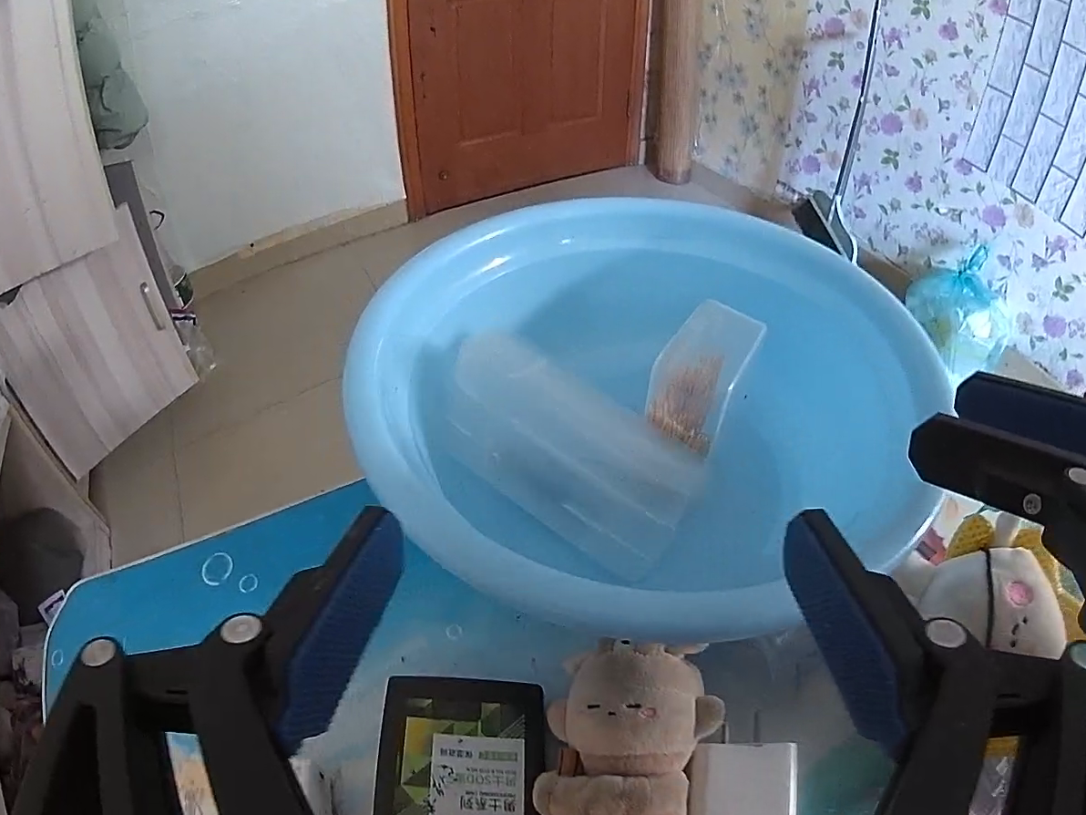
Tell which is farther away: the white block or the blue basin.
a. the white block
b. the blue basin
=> b. the blue basin
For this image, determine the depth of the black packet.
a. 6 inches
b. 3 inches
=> a. 6 inches
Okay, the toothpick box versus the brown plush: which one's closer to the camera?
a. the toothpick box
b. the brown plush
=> b. the brown plush
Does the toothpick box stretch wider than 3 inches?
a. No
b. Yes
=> a. No
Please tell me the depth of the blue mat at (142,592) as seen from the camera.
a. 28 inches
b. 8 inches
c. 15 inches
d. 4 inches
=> b. 8 inches
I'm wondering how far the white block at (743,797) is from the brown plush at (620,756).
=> 2 inches
